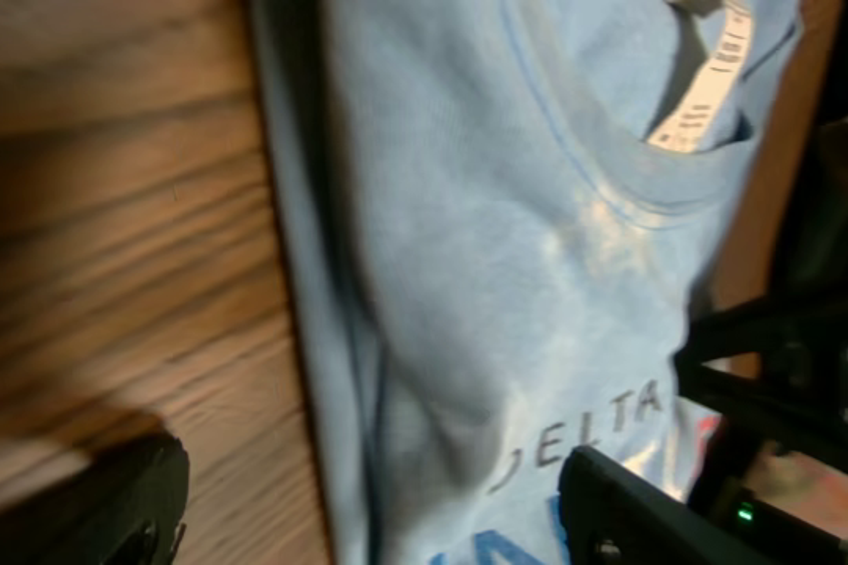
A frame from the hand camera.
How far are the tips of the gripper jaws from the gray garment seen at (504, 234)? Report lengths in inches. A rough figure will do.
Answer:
2 in, roughly.
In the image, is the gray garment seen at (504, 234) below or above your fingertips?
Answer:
The gray garment seen at (504, 234) appears above the fingertips in the image.
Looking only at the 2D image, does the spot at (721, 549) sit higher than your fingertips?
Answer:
No.
